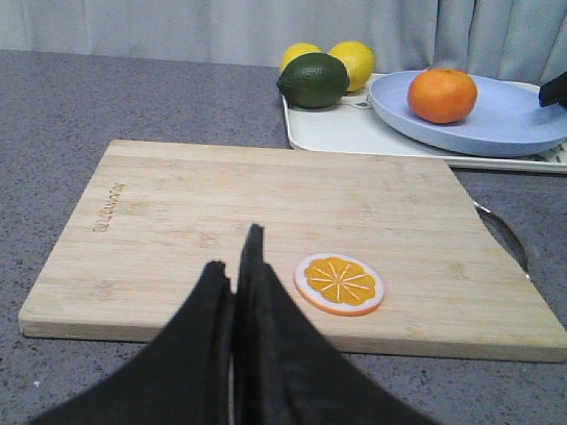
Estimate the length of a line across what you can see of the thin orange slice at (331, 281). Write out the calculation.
Physical span ≈ 5.8 cm
Edge pixels: (295, 271), (383, 297)
Apparent span = √((383 − 295)² + (297 − 271)²) = 92 px
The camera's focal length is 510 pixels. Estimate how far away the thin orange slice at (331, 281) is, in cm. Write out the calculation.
Distance = focal length × physical span / apparent span = 510 × 5.8 / 92 = 32.2 cm
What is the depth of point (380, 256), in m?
0.36
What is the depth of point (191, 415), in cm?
6.1
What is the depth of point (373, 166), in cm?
48.6
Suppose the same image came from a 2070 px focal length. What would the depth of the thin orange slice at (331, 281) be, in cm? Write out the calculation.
Distance = focal length × physical span / apparent span = 2070 × 5.8 / 92 = 130.5 cm
